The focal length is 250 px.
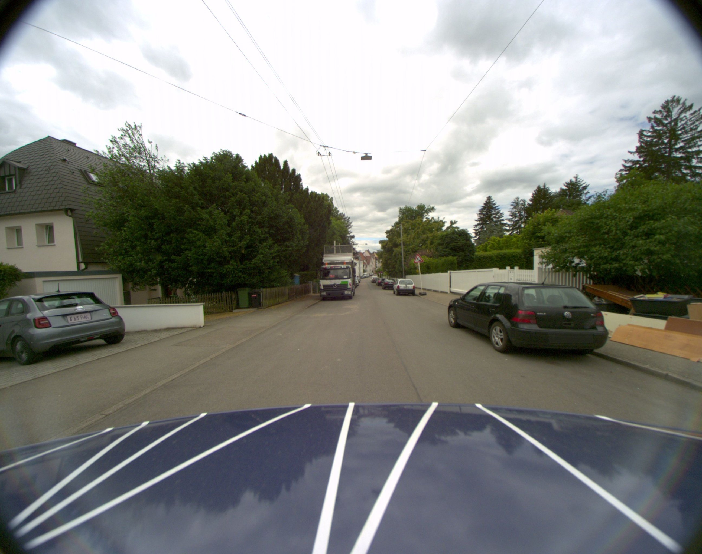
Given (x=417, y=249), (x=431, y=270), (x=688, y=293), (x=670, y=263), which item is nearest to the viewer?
(x=670, y=263)

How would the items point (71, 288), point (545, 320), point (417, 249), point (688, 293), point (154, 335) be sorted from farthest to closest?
point (417, 249), point (71, 288), point (154, 335), point (688, 293), point (545, 320)

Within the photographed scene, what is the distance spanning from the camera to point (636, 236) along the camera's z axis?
20.4 ft

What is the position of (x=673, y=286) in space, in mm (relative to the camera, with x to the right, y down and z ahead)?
(8560, 170, 6561)

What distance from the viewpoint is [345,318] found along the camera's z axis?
10239mm

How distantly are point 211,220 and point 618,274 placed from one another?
1384 cm

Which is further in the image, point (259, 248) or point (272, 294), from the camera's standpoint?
point (272, 294)

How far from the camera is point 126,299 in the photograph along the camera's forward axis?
12560 mm

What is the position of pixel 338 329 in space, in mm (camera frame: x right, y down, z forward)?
(-470, 1620, 8109)

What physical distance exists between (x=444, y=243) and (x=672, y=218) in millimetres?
22972

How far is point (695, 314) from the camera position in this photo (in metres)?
4.58

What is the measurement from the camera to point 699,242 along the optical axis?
18.3ft

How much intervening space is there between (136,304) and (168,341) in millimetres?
12395

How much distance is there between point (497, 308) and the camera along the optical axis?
17.6ft

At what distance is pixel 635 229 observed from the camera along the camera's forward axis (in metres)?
6.28

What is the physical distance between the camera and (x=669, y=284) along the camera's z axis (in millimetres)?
6666

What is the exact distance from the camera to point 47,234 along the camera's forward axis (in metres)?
13.8

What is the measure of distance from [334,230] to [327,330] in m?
20.6

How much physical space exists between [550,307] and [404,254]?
33.4 m

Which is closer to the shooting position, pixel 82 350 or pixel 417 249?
pixel 82 350

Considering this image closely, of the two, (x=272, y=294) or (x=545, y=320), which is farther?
(x=272, y=294)

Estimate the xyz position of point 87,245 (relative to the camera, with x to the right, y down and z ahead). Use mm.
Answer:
(-13795, -1780, 12814)

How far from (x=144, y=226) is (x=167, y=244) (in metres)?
1.14
